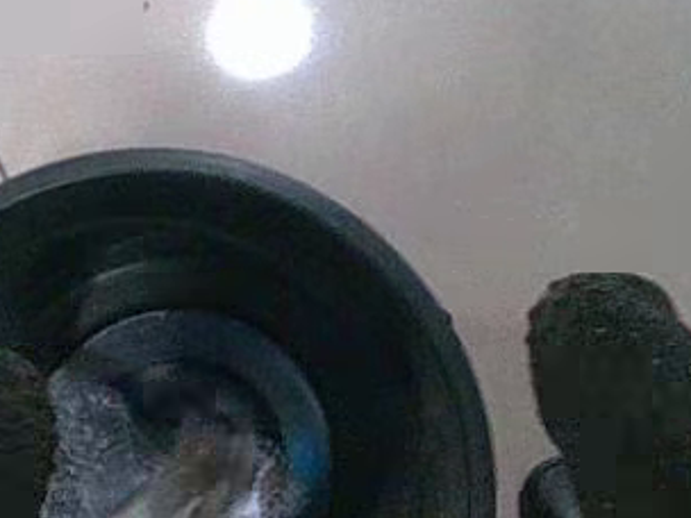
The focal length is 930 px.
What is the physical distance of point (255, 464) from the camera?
535mm

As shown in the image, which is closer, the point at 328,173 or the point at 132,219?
the point at 132,219

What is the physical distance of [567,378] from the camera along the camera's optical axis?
10.0cm

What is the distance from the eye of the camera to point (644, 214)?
630mm

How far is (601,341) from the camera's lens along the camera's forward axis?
9.4cm

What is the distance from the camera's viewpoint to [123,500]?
49.2 cm

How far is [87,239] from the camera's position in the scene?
398mm

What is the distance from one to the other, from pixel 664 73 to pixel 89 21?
0.383 meters

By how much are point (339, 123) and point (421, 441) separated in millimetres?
293

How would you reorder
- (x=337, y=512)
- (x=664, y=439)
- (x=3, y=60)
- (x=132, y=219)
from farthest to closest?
(x=3, y=60)
(x=337, y=512)
(x=132, y=219)
(x=664, y=439)

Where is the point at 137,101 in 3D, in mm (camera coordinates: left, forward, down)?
(137, 601, -103)

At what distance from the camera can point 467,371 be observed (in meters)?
0.334

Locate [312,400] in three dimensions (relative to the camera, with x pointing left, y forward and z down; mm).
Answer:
(20, 530, 82)

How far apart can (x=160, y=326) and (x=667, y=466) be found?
498mm

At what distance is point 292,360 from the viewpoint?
20.96 inches

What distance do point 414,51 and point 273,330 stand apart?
22.4 cm

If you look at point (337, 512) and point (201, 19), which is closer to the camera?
point (337, 512)
